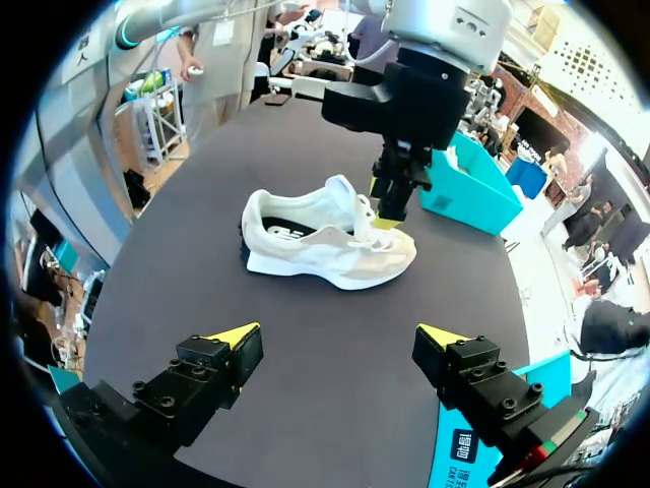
From the viewpoint of this photo, the surface at (x=460, y=333) is 13.4 inches away.
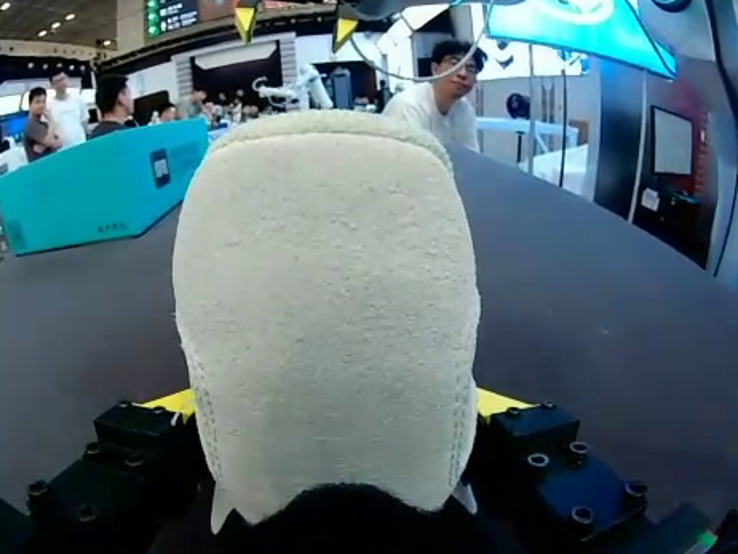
From the viewpoint of this photo, the surface at (x=539, y=249) is 11.4 inches away.
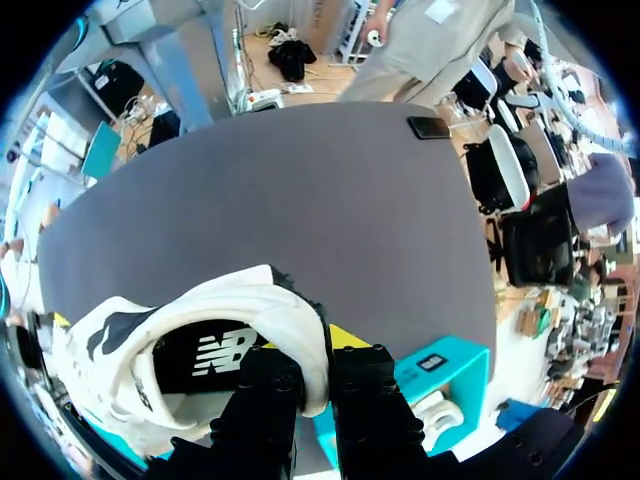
From the viewpoint of this photo, the surface at (x=467, y=137) is 59.8 inches away.
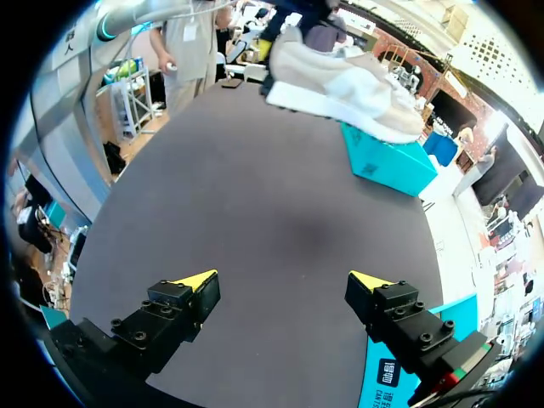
From the viewpoint of this photo, the surface at (x=222, y=215) is 13.5 inches away.
